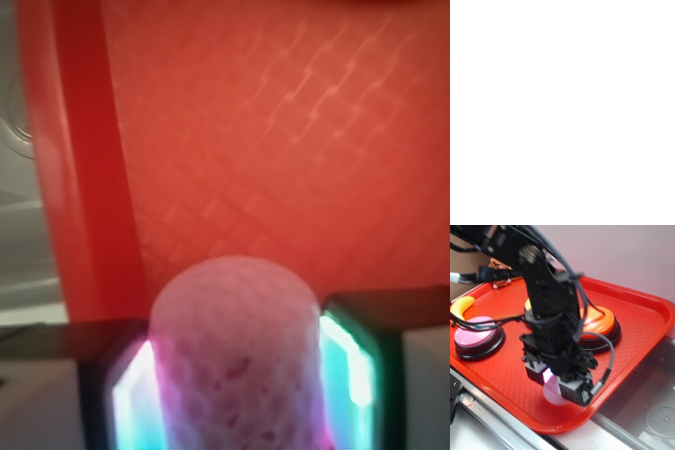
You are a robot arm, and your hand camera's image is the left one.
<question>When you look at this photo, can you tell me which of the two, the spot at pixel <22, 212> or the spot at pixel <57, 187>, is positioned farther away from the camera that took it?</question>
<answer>spot at pixel <22, 212></answer>
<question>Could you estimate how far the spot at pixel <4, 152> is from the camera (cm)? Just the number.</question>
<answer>14.3</answer>
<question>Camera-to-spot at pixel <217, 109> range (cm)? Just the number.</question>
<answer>8.3</answer>
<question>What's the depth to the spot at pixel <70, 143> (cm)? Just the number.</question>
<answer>7.6</answer>
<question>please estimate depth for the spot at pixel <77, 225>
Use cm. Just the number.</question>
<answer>7.8</answer>
